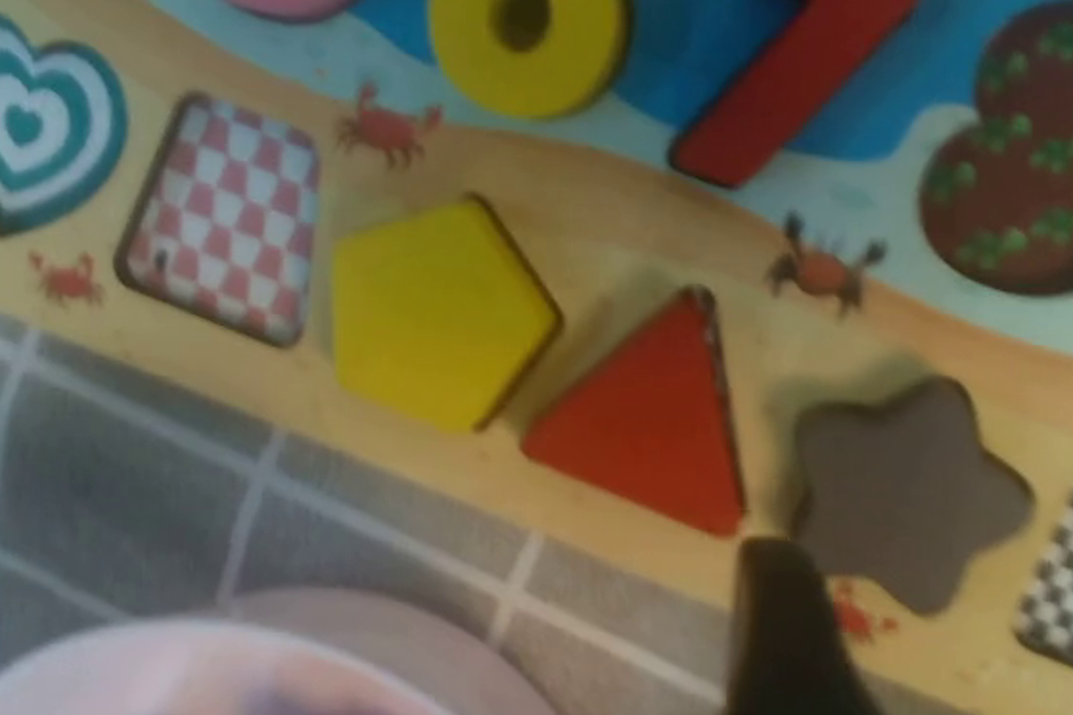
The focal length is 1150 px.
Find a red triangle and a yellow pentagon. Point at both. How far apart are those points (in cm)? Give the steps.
Red triangle: pixel (648, 415), depth ≈ 18.3 cm
Yellow pentagon: pixel (439, 311), depth ≈ 18.6 cm
Offset in the image plane ≈ 3.7 cm
Depth offset = 18.6 − 18.3 = 0.3 cm
Distance = √(offset in the image plane² + depth offset²) = √(3.7² + 0.3²) = 3.7 cm
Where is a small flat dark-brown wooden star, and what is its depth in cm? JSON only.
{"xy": [914, 485], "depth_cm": 17.5}
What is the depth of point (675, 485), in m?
0.184
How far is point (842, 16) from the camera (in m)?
0.166
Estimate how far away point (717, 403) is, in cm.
18.1
